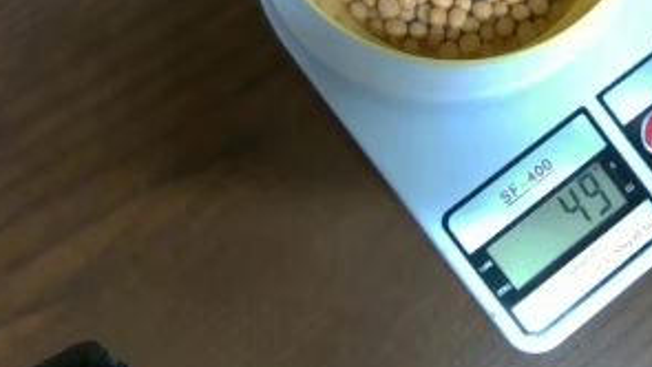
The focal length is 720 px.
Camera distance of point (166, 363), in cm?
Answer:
Roughly 28.9 centimetres
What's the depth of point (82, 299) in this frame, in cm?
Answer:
Roughly 29.8 centimetres
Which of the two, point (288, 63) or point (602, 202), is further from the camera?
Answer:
Point (288, 63)
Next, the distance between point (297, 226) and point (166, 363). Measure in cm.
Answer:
Roughly 6.9 centimetres
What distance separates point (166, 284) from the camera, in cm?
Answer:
Roughly 29.3 centimetres
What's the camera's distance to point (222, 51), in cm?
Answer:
Roughly 30.1 centimetres
